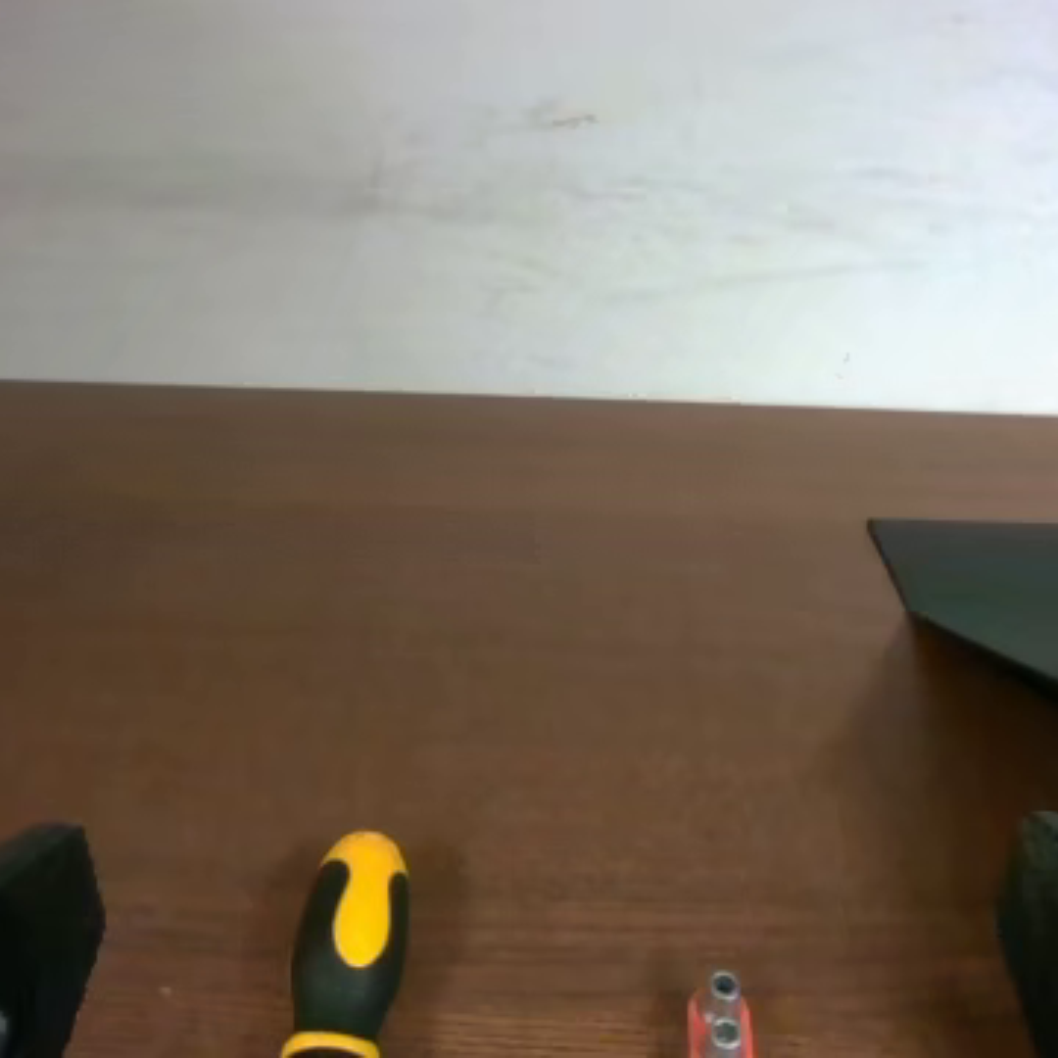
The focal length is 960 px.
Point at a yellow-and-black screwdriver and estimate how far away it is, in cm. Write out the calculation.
Location: (354, 927)
Opposite edges: (297, 940), (402, 953)
Size in pixels = sqrt((402 - 297)^2 + (953 - 940)^2) = 106 px
Real size: about 2.7 cm
Distance = focal length * real size / size in pixels = 960 * 2.7 / 106 = 24.5 cm
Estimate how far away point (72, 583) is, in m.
0.436
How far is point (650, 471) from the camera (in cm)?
54.0
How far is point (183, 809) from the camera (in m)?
0.322
